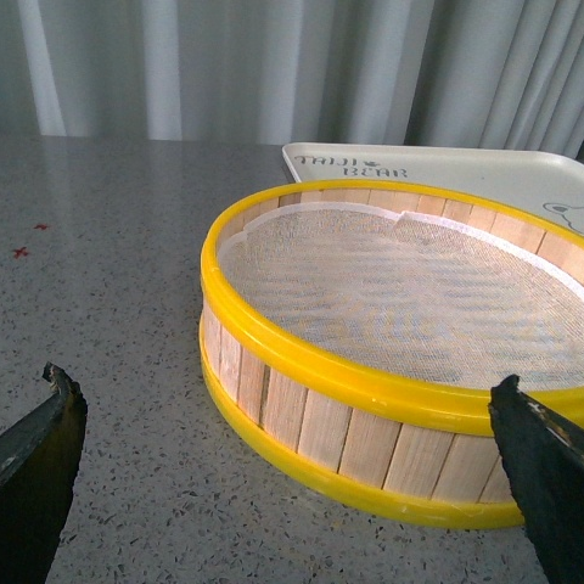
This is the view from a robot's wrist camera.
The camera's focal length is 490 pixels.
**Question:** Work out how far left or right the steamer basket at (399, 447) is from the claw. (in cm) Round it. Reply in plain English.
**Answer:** The sideways correction needed to align the end effector with the steamer basket at (399, 447) is 5 cm to the right.

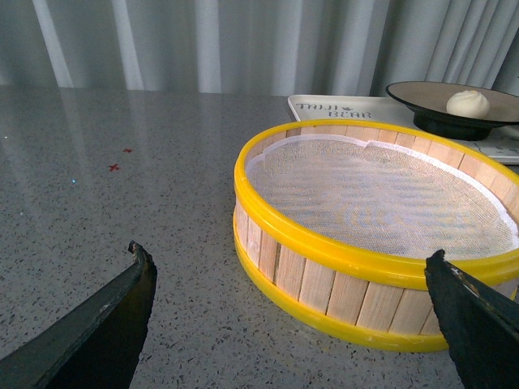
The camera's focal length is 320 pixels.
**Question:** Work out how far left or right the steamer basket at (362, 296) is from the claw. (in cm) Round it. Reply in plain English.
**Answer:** The sideways correction needed to align the end effector with the steamer basket at (362, 296) is 5 cm to the right.

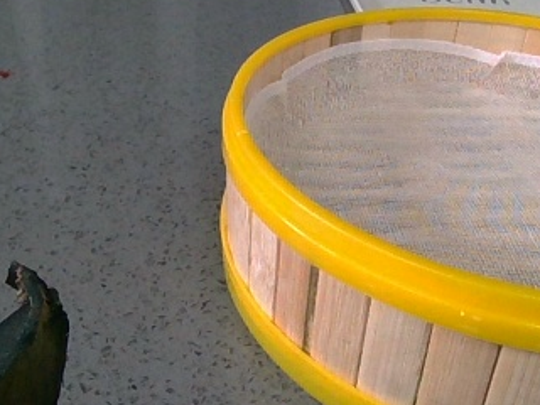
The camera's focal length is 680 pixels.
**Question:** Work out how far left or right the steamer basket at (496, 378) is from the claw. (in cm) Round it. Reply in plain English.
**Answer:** The sideways correction needed to align the end effector with the steamer basket at (496, 378) is 5 cm to the right.

